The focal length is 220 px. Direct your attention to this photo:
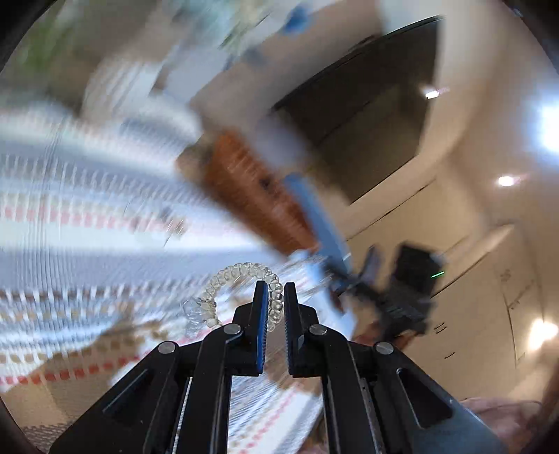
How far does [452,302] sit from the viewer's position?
5.067 ft

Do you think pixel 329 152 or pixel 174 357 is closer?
pixel 174 357

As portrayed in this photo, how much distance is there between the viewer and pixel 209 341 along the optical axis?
0.240 feet

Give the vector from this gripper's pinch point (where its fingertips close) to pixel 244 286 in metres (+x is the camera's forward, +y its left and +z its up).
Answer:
(0.151, 0.044, -0.038)

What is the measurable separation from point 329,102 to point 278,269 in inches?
14.77

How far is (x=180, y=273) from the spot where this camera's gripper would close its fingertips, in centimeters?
12.6

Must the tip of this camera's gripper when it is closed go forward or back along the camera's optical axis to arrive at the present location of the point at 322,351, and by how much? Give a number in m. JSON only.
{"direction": "back", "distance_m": 0.059}

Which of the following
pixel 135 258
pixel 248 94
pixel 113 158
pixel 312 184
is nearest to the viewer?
pixel 135 258

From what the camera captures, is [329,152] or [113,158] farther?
[329,152]

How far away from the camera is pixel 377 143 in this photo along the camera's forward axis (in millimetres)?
685

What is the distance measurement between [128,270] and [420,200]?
9.169ft

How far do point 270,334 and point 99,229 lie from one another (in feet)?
0.79

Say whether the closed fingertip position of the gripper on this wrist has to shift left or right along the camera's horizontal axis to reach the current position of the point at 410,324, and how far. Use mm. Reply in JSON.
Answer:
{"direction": "right", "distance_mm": 164}

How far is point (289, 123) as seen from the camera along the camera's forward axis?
42.2cm

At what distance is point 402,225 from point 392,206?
0.26 m

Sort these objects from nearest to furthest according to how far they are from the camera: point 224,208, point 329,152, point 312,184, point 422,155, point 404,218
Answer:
point 224,208
point 329,152
point 312,184
point 422,155
point 404,218

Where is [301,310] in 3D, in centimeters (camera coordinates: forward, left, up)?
(10.3, -1.2, -3.9)

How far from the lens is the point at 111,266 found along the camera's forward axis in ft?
0.46

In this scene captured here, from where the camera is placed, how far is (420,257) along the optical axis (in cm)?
24.0

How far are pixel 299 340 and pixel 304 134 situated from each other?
1.601 feet

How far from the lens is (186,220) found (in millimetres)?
260

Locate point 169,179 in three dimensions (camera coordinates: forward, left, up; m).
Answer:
(0.272, 0.153, 0.075)

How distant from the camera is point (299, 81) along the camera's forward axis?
43.2 centimetres

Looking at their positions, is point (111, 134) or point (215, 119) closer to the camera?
point (111, 134)

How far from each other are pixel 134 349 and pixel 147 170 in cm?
21.9

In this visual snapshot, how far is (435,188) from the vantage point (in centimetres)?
207.9

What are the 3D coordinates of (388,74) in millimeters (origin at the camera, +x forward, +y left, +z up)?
(372, -276, 392)
